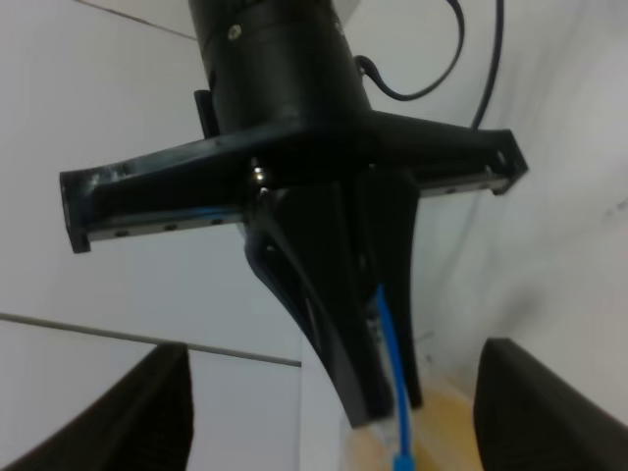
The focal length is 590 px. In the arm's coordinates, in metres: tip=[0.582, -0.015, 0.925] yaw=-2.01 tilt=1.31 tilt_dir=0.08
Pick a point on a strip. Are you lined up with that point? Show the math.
Strip: at (399, 381)
Spot straight below the gripper: right of the picture
Error right in the picture ≈ -0.038 m
Error up in the picture ≈ 0.021 m
Picture right, in the arm's axes = (cos(yaw), sin(yaw)) = (cos(-2.01), sin(-2.01)) = (-0.425, -0.905)
Picture up, in the arm's axes = (-sin(yaw), cos(yaw)) = (0.905, -0.425)
Move = error right × picture right + error up × picture up = -0.038 × (-0.425, -0.905) + 0.021 × (0.905, -0.425) = (0.035, 0.025) m
Target = tip + move = (0.582, -0.015) + (0.035, 0.025) = (0.617, 0.010) m
Length of the move = √(0.035² + 0.025²) = 0.043 m
Lined up (within 0.02 m)? 0.043 ≥ 0.02, so no
